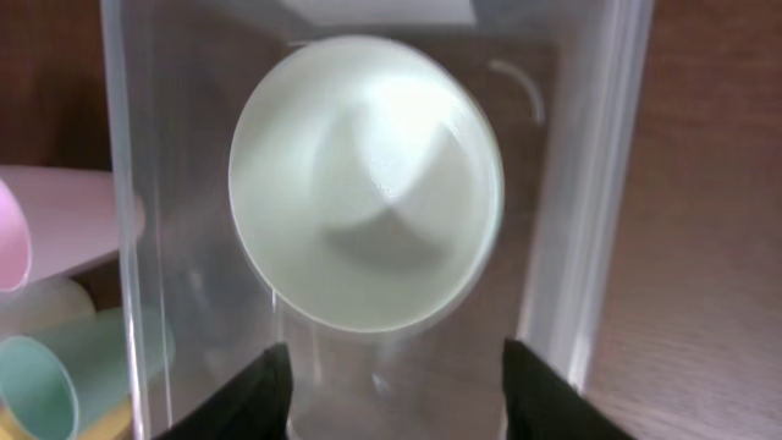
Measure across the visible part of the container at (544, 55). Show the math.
Actual size ≈ 22.9 cm
Edges: (120, 219), (615, 219)
Size in the image = 615 - 120 = 495 px
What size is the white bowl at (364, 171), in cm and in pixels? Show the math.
Actual size ≈ 11.7 cm
Edges: (365, 37), (365, 333)
Size in the image = 333 - 37 = 296 px
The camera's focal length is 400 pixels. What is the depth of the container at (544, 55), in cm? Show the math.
Distance = focal length * actual size / size in the image = 400 * 22.9 / 495 = 18.5 cm
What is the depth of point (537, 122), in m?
0.198
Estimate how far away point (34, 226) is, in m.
0.223
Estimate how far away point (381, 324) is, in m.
0.167
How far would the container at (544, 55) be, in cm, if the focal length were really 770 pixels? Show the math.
Distance = focal length * actual size / size in the image = 770 * 22.9 / 495 = 35.6 cm
